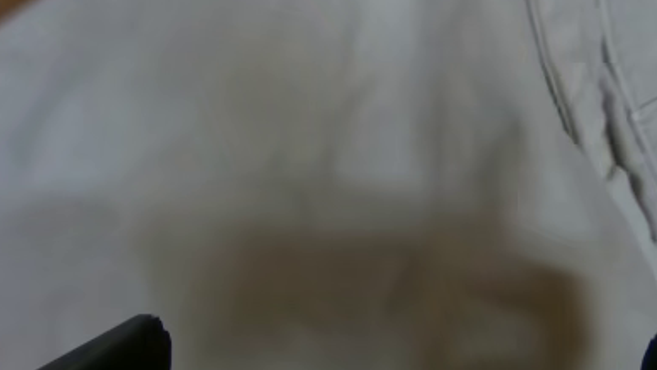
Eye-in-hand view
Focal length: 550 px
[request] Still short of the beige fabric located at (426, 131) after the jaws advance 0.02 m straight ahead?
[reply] Yes.
